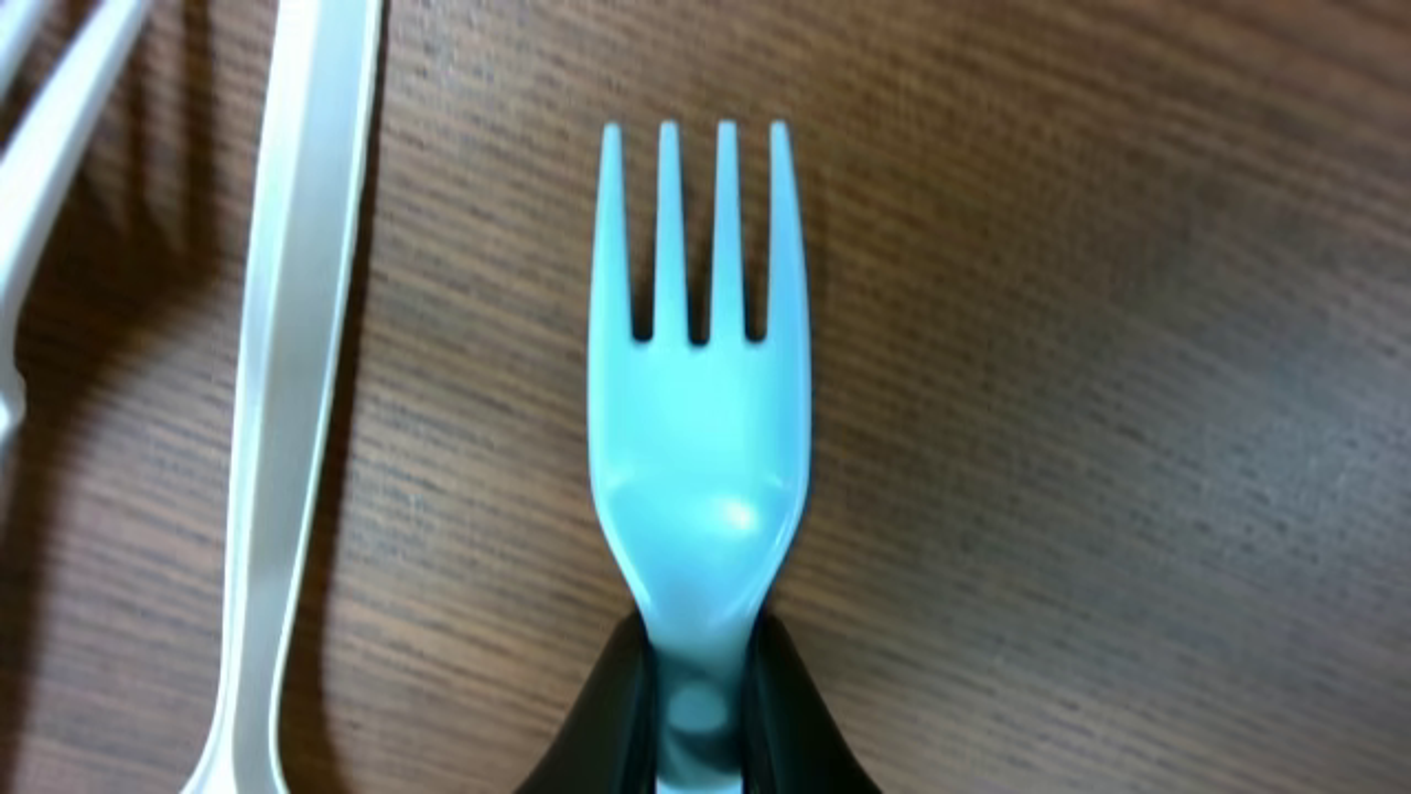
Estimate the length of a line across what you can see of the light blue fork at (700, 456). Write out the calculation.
True span ≈ 2.5 cm
Edges: (589, 456), (808, 456)
Span in pixels = 808 - 589 = 219 px
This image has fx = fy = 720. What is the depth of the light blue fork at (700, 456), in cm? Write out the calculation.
Depth = focal length × true span / span in pixels = 720 × 2.5 / 219 = 8.2 cm
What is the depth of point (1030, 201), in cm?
7.9
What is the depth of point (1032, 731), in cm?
10.3
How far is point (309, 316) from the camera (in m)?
0.082
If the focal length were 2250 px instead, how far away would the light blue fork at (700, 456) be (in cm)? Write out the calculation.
Depth = focal length × true span / span in pixels = 2250 × 2.5 / 219 = 25.7 cm
